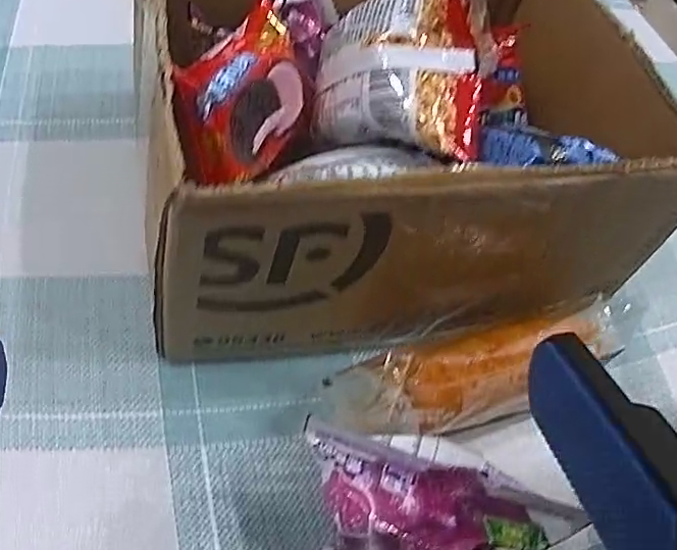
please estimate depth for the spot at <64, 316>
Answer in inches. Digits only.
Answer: 8.9
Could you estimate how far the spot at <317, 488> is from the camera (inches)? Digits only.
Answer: 8.5
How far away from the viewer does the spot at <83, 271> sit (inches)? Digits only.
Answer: 9.4
